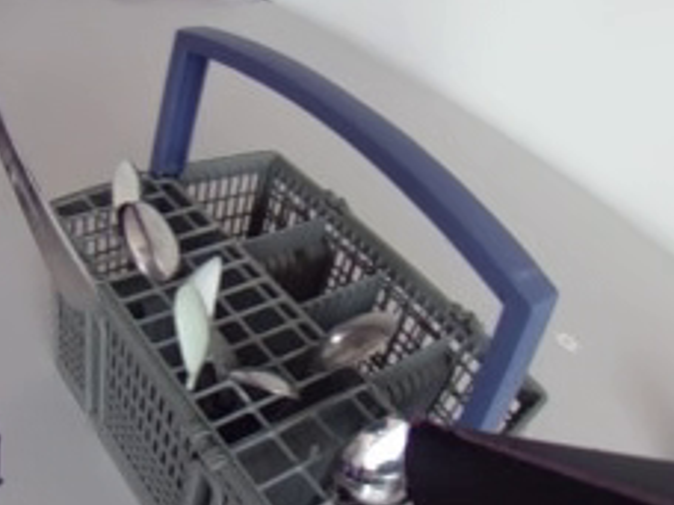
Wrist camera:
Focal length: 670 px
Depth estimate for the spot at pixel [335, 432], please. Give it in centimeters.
Around 26.4 cm.
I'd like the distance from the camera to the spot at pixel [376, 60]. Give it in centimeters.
Somewhere near 91.2 cm.
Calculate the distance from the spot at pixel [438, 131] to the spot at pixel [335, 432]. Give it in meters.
Roughly 0.568 m in a straight line.
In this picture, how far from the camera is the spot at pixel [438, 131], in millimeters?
The camera is 776 mm from the spot at pixel [438, 131].
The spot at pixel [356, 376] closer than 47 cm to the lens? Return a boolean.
True
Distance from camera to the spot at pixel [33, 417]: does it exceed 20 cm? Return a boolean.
True
